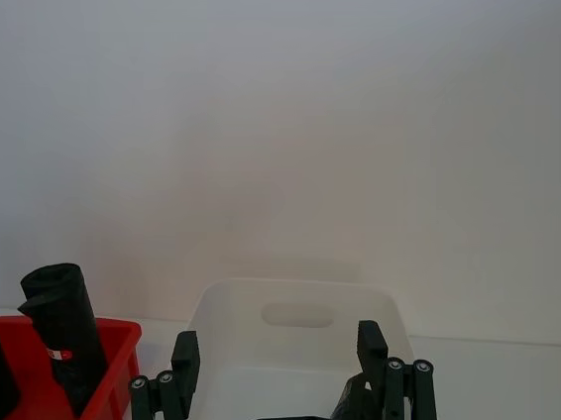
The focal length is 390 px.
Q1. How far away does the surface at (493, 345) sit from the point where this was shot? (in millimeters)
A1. Approx. 488 mm.

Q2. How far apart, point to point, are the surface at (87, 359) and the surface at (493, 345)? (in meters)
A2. Approx. 0.465 m.

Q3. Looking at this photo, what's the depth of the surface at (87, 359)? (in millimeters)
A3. Approx. 351 mm.

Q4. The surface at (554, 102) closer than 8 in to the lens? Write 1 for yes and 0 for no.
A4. 0

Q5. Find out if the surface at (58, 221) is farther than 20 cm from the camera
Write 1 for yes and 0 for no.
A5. 1

